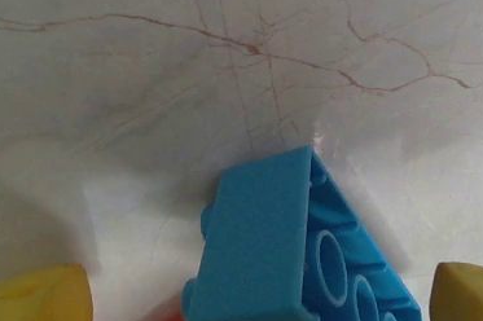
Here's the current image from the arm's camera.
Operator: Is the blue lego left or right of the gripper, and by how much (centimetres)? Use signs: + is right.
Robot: +0.5
